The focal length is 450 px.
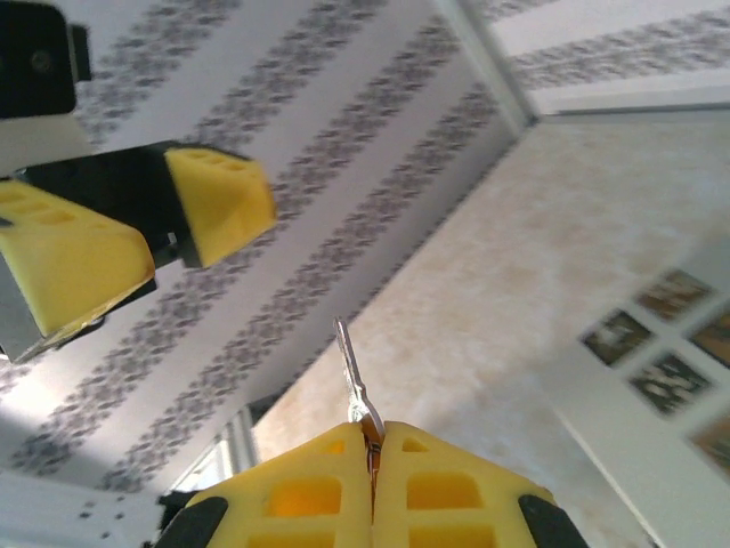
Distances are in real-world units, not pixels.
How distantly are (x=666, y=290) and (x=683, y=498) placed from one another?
0.147 metres

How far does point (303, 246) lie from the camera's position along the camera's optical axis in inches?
29.96

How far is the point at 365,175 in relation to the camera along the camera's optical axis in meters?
0.765

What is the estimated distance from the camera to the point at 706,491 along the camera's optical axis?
23.8 centimetres

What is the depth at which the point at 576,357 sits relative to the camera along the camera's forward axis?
13.37 inches

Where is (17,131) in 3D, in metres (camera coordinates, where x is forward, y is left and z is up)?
(0.185, 0.145, 0.061)

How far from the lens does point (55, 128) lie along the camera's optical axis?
0.194 metres

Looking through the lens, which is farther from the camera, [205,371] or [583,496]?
[205,371]

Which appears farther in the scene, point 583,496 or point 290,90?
point 290,90

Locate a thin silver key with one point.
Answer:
(354, 368)

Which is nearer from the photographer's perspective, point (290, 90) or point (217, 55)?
point (217, 55)

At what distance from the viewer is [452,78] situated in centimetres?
77.1

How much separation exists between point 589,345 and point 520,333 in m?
0.161

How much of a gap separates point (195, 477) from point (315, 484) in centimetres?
79.4

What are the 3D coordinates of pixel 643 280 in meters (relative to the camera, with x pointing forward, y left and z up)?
(0.440, -0.276, -0.001)

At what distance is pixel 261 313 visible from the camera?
76.8 centimetres

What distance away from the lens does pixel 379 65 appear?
719mm

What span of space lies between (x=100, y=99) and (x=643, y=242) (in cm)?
69.0
